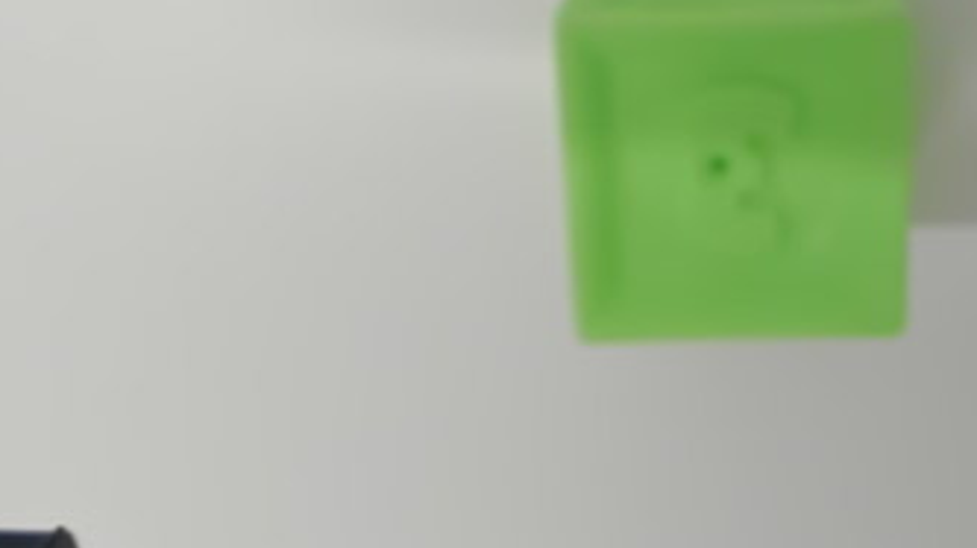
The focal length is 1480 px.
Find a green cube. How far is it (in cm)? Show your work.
Position in the image: (732, 80)
Endpoints: (568, 147), (912, 142)
Apparent size = sqrt((912 - 568)**2 + (147 - 142)**2) = 344 px
Real size ~ 5.3 cm
Distance = focal length * real size / apparent size = 1480 * 5.3 / 344 = 22.8 cm
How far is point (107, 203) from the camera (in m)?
0.286
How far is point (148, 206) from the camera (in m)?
0.286
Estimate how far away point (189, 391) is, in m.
0.297
